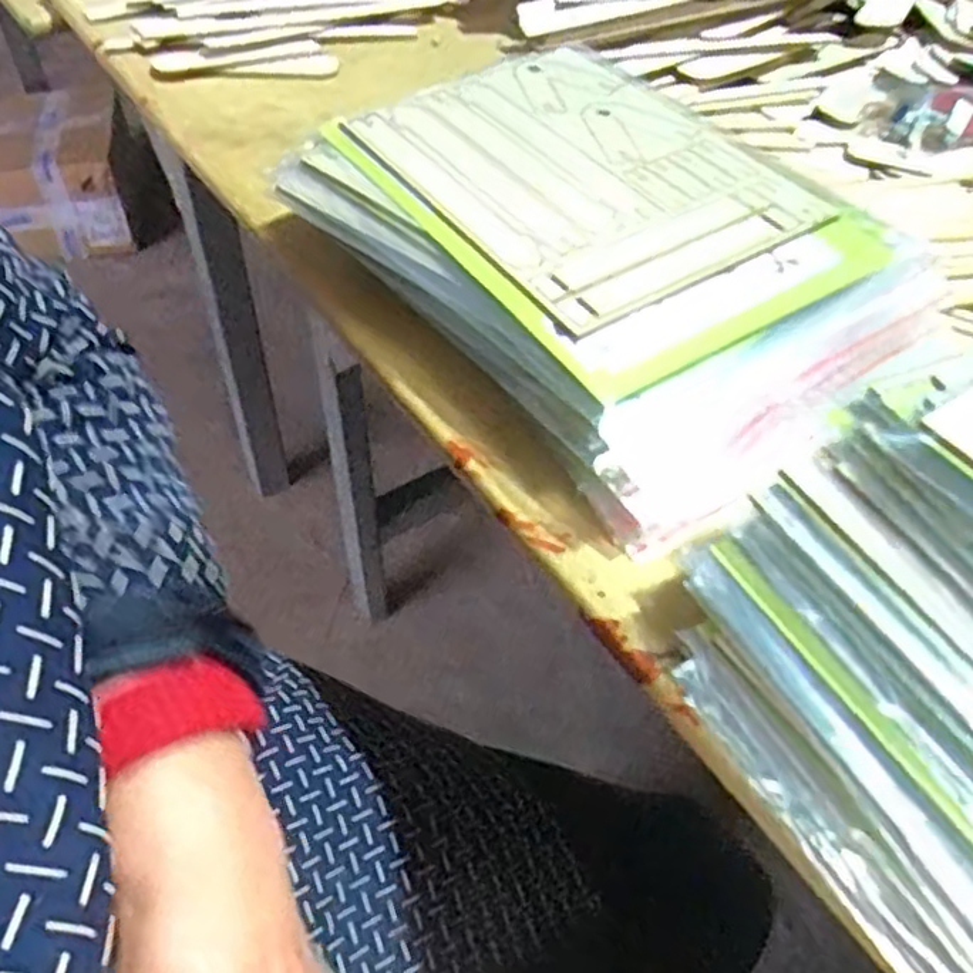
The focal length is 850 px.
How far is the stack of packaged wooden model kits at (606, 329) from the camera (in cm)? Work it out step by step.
Edges: (335, 120), (724, 509)
Real size: about 23.2 cm
Apparent size = sqrt((724 - 335)^2 + (509 - 120)^2) = 550 px
Depth = focal length * real size / apparent size = 850 * 23.2 / 550 = 35.9 cm
